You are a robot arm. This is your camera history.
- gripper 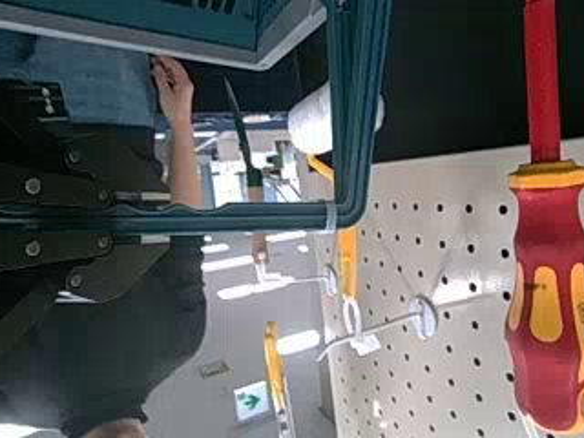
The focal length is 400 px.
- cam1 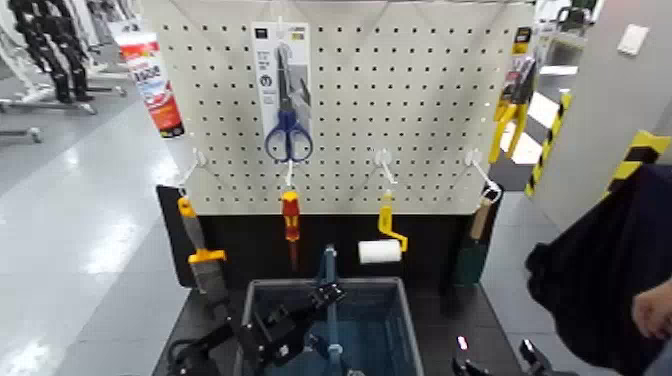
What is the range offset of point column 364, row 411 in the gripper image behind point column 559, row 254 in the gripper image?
Depth difference is 0.338m.
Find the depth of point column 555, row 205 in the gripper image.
I'd estimate 0.126m.
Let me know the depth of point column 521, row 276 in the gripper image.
Close to 0.137m.
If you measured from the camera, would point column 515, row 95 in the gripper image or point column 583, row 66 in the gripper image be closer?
That's point column 583, row 66 in the gripper image.
